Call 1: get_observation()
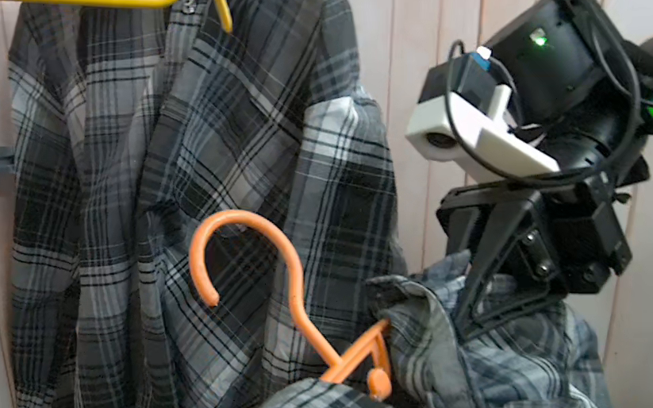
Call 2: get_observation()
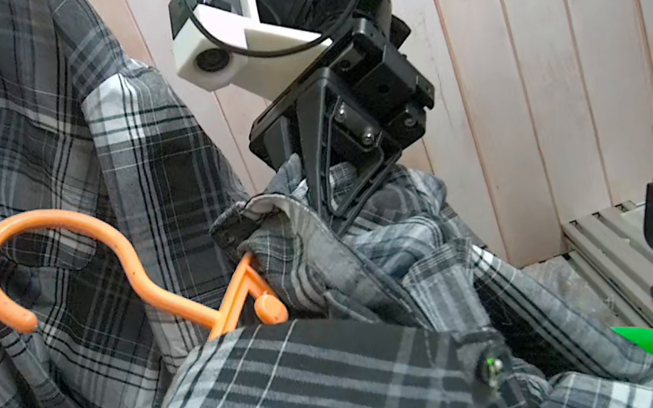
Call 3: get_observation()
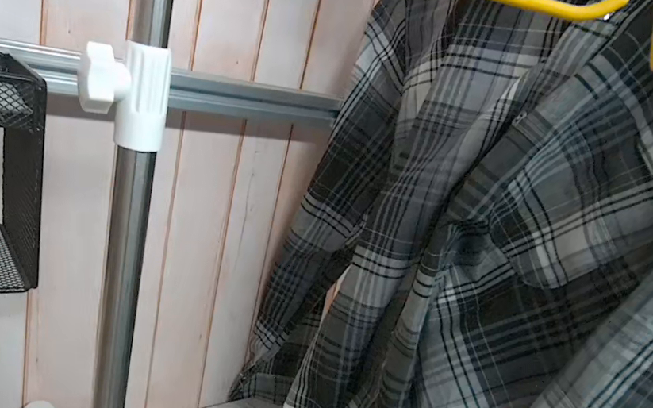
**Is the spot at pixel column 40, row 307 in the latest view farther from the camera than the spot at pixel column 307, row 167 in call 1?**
yes

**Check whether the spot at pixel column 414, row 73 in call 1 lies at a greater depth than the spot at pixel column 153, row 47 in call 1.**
yes

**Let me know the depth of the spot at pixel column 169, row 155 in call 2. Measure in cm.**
36.7

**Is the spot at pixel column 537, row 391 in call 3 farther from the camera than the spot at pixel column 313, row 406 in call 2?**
yes

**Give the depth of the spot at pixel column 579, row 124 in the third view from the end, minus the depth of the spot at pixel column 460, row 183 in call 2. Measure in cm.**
-43.5

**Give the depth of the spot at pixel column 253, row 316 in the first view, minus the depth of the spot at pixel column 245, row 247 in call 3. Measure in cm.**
-15.7

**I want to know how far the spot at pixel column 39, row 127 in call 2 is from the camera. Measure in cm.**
36.6

